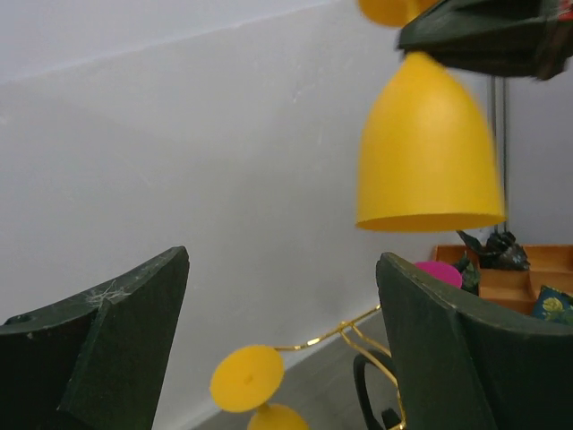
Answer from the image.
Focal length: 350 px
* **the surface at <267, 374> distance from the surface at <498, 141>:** 28.2 inches
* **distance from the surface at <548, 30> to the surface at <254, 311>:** 21.9 inches
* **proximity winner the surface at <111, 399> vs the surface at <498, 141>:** The surface at <111, 399>
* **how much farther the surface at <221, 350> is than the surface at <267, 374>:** 11.2 inches
